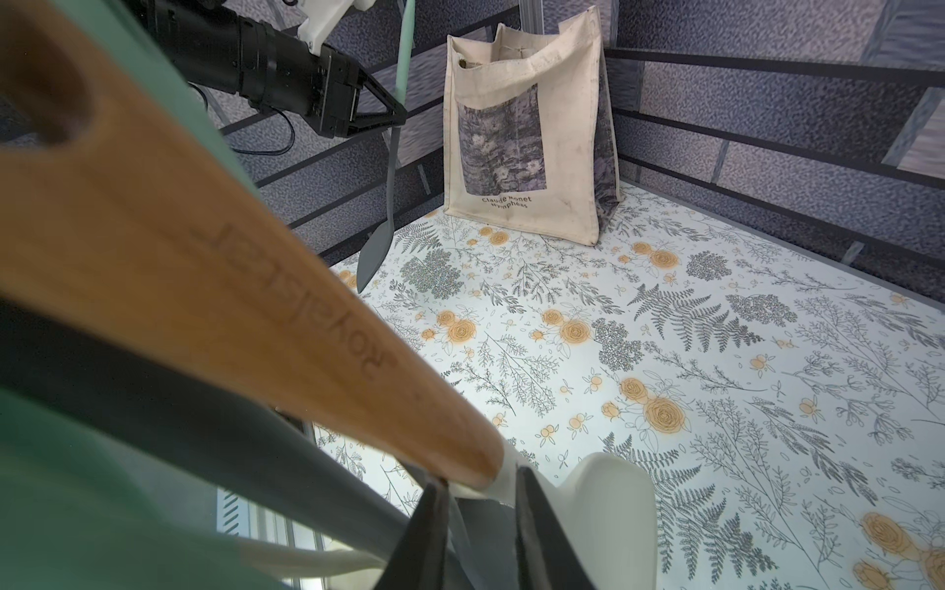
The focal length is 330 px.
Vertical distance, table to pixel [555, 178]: 0.095 m
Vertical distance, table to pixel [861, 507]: 0.000 m
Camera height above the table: 0.393 m
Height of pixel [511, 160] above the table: 0.130 m
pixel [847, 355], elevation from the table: 0.000 m
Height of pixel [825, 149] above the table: 0.111 m
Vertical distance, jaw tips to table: 0.292 m
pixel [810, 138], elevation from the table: 0.122 m
